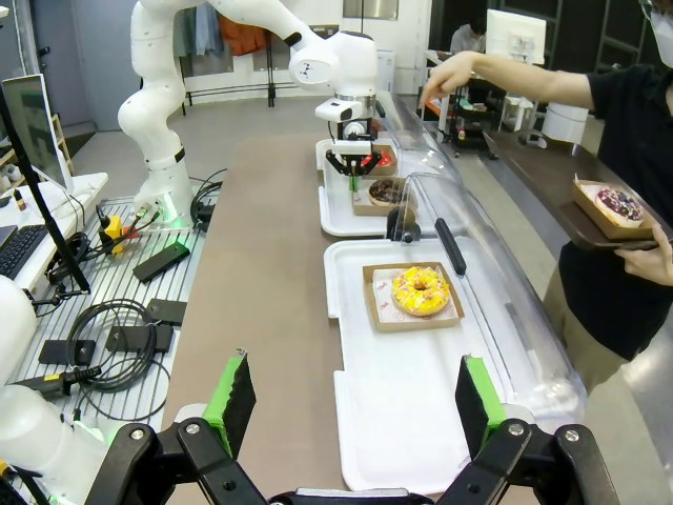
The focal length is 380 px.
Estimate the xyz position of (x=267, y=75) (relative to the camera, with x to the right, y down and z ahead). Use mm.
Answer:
(-736, -1974, 3646)

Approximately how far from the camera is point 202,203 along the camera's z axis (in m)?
1.06

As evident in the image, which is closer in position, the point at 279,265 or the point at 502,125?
the point at 279,265

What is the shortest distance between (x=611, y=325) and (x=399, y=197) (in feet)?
1.74

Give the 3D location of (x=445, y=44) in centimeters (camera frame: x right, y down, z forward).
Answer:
(110.0, -221.7, 333.8)

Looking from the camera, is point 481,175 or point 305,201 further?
point 481,175

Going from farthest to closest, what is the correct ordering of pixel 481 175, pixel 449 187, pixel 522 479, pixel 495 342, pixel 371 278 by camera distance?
1. pixel 481 175
2. pixel 371 278
3. pixel 449 187
4. pixel 495 342
5. pixel 522 479

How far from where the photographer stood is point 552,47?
116.01 inches

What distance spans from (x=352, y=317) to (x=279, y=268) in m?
0.18

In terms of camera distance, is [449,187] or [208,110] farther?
[208,110]

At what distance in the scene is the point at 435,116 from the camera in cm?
355.7

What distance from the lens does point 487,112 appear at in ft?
9.88

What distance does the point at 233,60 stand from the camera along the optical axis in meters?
3.48

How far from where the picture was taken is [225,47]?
3.36 meters

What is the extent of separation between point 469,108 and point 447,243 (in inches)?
119.49

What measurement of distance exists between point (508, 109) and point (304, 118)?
1905 mm

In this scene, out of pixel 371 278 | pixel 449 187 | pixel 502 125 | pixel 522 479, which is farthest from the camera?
pixel 502 125

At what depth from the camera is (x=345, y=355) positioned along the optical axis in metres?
0.53

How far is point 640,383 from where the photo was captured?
4.526ft

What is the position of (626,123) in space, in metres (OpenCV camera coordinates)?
(0.492, -0.236, 0.483)

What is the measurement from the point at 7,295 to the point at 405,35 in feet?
13.61

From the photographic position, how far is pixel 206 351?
21.52 inches

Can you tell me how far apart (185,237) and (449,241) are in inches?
30.95
